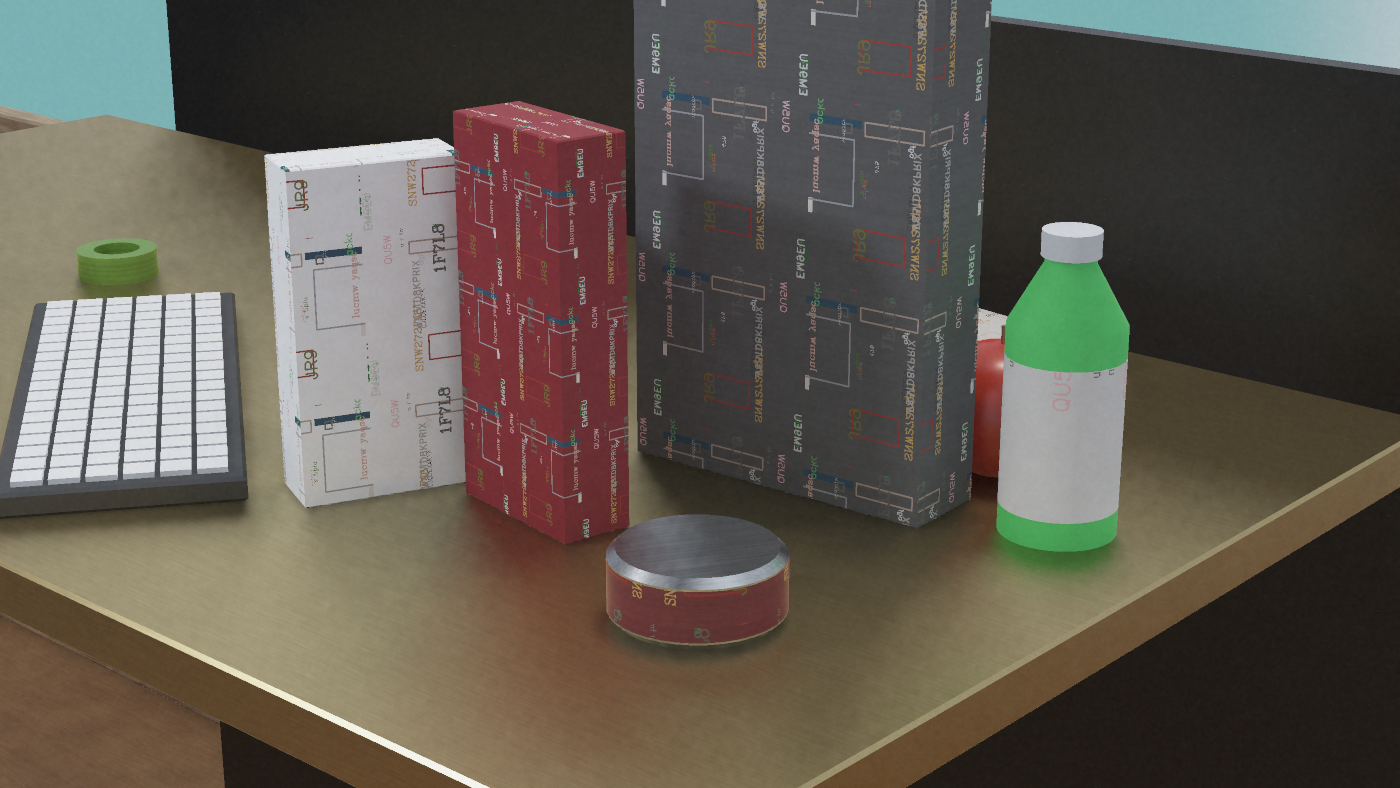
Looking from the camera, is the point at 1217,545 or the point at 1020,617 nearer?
the point at 1020,617

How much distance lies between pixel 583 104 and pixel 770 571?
2.882ft

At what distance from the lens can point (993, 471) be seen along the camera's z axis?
3.965 ft

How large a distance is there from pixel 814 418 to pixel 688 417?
86mm

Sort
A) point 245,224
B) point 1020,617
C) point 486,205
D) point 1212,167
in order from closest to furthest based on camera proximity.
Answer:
point 1020,617
point 486,205
point 1212,167
point 245,224

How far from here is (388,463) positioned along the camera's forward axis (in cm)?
119.7

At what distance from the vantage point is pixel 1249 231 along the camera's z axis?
4.790 ft

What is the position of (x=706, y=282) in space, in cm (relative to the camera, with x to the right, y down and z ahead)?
(0.3, -5.9, 120.3)

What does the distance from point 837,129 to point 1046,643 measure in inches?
10.94

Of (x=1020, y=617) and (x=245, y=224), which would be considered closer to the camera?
(x=1020, y=617)

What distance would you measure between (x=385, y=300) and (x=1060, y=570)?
37.0 cm

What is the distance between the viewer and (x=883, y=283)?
1132 millimetres

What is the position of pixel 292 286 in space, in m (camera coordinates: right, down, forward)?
(-0.206, -0.054, 1.145)

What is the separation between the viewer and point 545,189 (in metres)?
1.087

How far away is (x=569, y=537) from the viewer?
1137 mm

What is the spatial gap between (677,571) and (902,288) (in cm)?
20.3

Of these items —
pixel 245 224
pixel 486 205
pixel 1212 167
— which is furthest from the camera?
pixel 245 224

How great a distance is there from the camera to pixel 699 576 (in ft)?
3.321

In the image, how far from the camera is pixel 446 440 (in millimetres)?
1207

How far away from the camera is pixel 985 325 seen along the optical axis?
1.453 metres

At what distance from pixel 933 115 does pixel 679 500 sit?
0.250 metres

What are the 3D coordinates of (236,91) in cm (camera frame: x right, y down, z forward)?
(-43.8, -28.6, 213.7)
